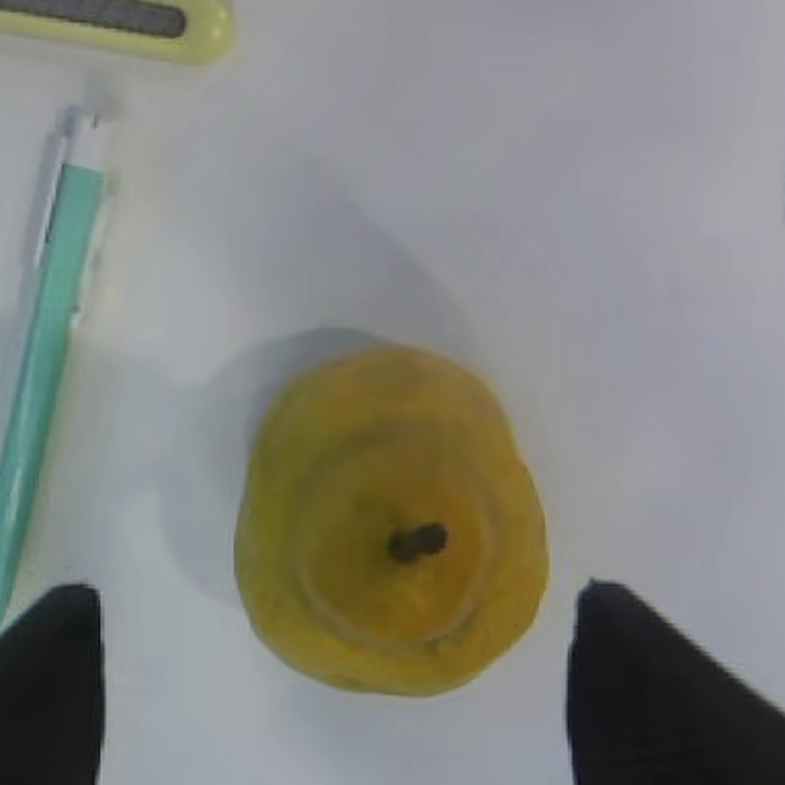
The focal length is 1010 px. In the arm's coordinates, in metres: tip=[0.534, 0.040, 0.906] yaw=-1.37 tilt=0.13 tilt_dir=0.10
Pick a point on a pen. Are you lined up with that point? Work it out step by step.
Pen: pixel (83, 164)
Spot straight below the gripper: (329, 502)
Offset right in the picture ≈ -0.052 m
Offset up in the picture ≈ 0.055 m
Picture right, in the arm's axes = (cos(yaw), sin(yaw)) = (cos(-1.37), sin(-1.37)) = (0.199, -0.980)
Picture up, in the arm's axes = (-sin(yaw), cos(yaw)) = (0.980, 0.199)
Move = offset right × picture right + offset up × picture up = -0.052 × (0.199, -0.980) + 0.055 × (0.980, 0.199) = (0.044, 0.062) m
Target = tip + move = (0.534, 0.040) + (0.044, 0.062) = (0.578, 0.102) m
Distance to move = √(0.044² + 0.062²) = 0.076 m
Lined up (within 0.02 m)? 0.076 ≥ 0.02, so no
